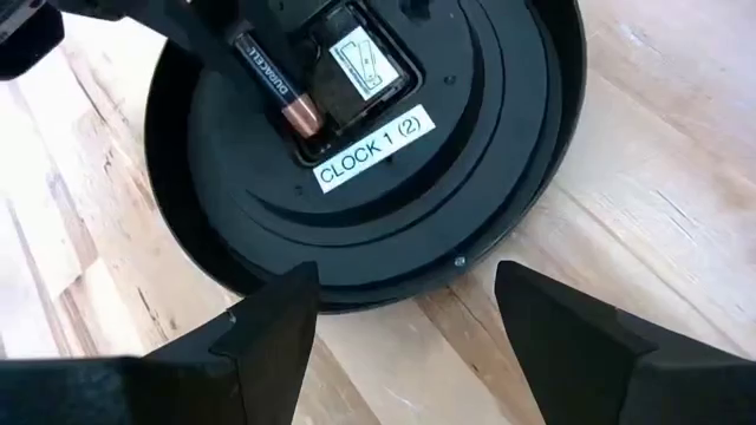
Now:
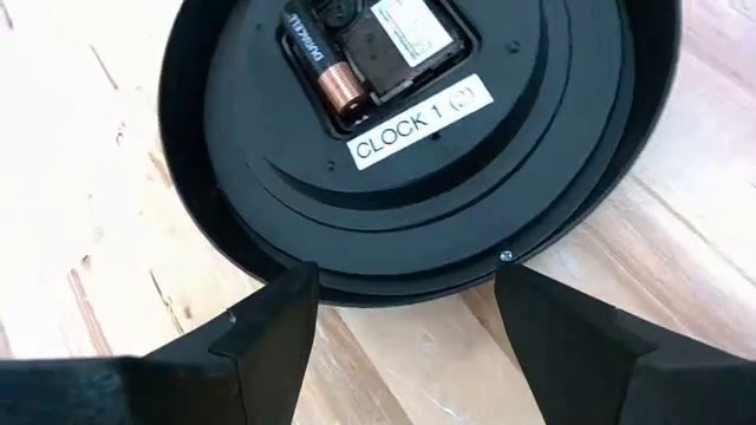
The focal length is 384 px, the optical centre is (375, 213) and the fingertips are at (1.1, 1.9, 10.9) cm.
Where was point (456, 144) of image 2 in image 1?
[407, 165]
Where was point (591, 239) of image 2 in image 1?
[523, 244]
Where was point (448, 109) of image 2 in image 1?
[397, 136]
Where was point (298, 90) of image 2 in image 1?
[265, 124]
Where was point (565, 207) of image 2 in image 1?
[507, 215]
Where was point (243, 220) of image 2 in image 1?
[225, 240]
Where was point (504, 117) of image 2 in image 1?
[446, 140]
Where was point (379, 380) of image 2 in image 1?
[345, 377]
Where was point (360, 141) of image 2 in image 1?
[324, 167]
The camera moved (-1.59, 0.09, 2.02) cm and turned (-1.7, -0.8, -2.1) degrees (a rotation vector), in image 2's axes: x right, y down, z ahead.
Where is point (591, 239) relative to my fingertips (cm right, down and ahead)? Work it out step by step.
Match in image 1: (523, 244)
Lens distortion: small
Corrected for the turn = (523, 244) rotated by (1.7, 0.8, 2.1) degrees = (528, 238)
Disparity in x = 528 - 591 = -63 px
Pixels from centre = 528 - 375 = 153 px
Depth = (focal length · move right - pixels from centre · move ahead) / disparity = (384 · (-1.59) - 153 · 2.02) / (-63) = (-610.56 - 309.06) / (-63) = -919.62 / (-63) = 14.6 cm
Right of the camera = (x - centre x) · depth / focal length = (591 - 375) · 14.6 / 384 = 8.2 cm
Down from the camera = (y - centre y) · depth / focal length = (239 - 213) · 14.6 / 384 = 1.0 cm
From the fingertips = (right, down, depth) - fingertips = (8.2, 1.0, 14.6) - (1.1, 1.9, 10.9) = (7.1, -0.9, 3.7) cm
Between the fingers? no
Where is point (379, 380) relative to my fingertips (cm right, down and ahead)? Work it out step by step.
Match in image 1: (345, 377)
Lens distortion: small
Corrected for the turn = (345, 377) rotated by (1.7, 0.8, 2.1) degrees = (345, 362)
Disparity in x = 345 - 379 = -34 px
Pixels from centre = 345 - 375 = -30 px
Depth = (focal length · move right - pixels from centre · move ahead) / disparity = (384 · (-1.59) - (-30) · 2.02) / (-34) = (-610.56 - (-60.6)) / (-34) = -549.96 / (-34) = 16.2 cm
Right of the camera = (x - centre x) · depth / focal length = (379 - 375) · 16.2 / 384 = 0.2 cm
Down from the camera = (y - centre y) · depth / focal length = (380 - 213) · 16.2 / 384 = 7.0 cm
From the fingertips = (right, down, depth) - fingertips = (0.2, 7.0, 16.2) - (1.1, 1.9, 10.9) = (-0.9, 5.1, 5.3) cm
Between the fingers? no
